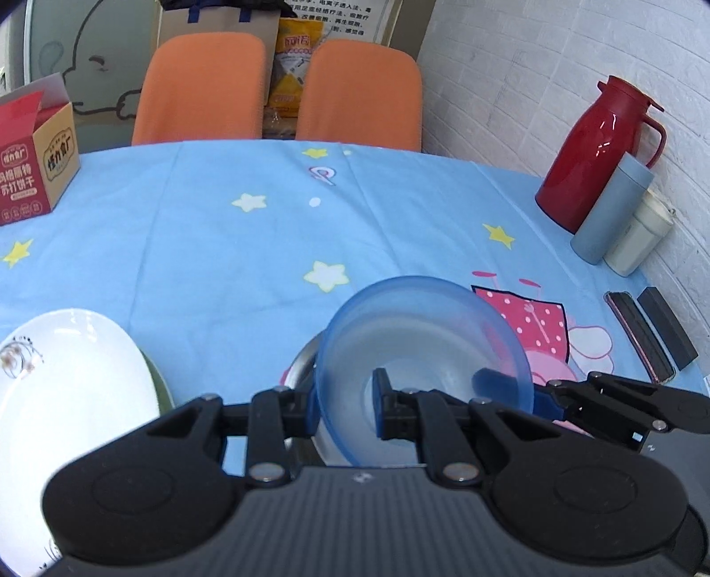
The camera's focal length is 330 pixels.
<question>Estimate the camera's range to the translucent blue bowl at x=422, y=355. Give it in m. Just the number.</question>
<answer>0.164</answer>
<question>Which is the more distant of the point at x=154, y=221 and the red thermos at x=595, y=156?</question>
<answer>red thermos at x=595, y=156</answer>
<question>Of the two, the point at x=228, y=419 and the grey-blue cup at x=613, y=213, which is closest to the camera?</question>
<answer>point at x=228, y=419</answer>
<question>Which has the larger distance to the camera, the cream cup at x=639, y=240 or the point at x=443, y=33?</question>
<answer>point at x=443, y=33</answer>
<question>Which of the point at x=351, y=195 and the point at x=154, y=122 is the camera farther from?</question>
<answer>point at x=154, y=122</answer>
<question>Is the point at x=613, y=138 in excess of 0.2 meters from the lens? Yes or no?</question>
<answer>Yes</answer>
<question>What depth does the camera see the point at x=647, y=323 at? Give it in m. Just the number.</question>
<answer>0.355</answer>
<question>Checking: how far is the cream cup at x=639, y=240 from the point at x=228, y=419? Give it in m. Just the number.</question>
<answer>0.566</answer>
